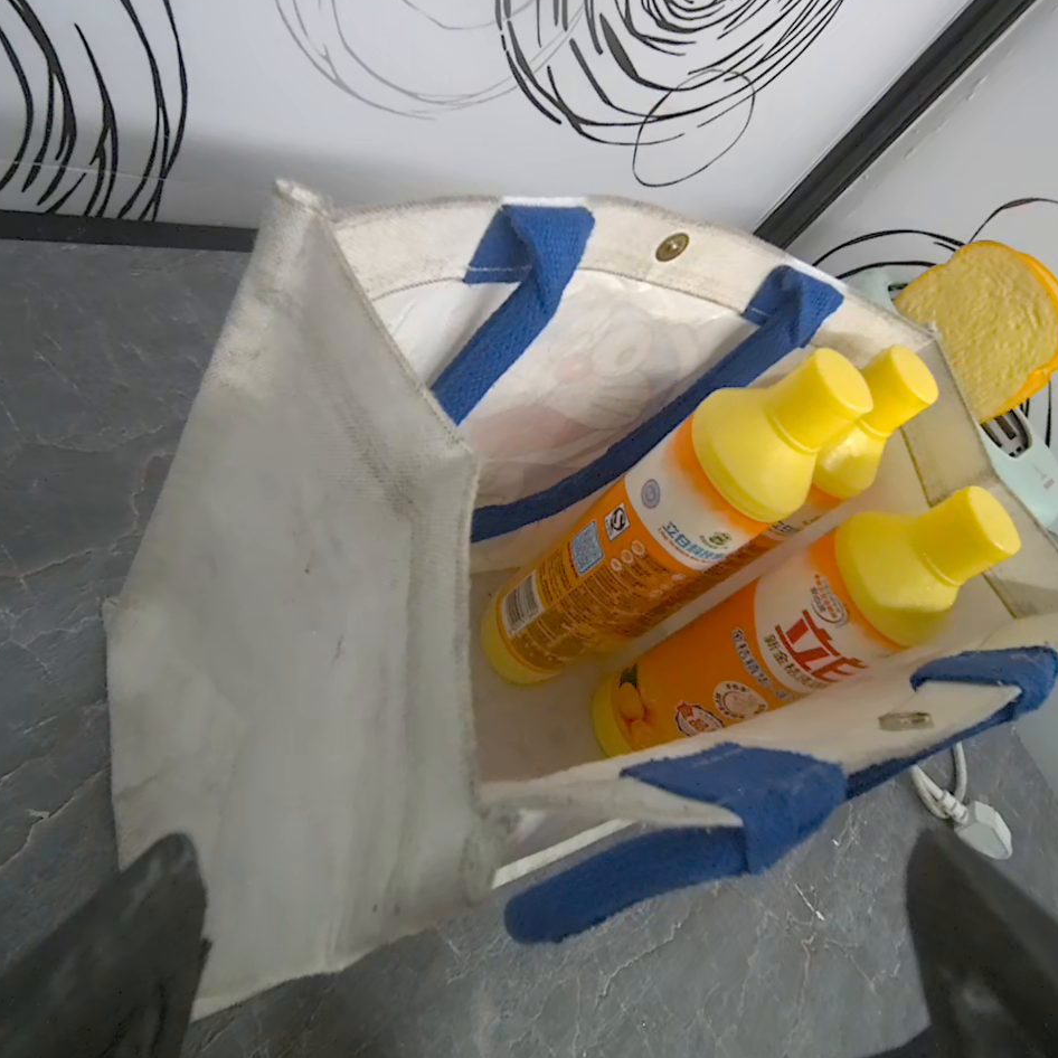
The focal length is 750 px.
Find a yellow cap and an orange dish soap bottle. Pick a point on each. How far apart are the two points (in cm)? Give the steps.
Yellow cap: at (907, 560), depth ≈ 29.1 cm
Orange dish soap bottle: at (720, 482), depth ≈ 28.6 cm
Offset in the image plane ≈ 7.9 cm
Depth offset = 29.1 - 28.6 = 0.5 cm
Straight-line distance = √(offset in the image plane² + depth offset²) = √(7.9² + 0.5²) = 7.9 cm
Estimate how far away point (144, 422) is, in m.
0.373
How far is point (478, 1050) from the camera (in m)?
0.313
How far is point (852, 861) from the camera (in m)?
0.480
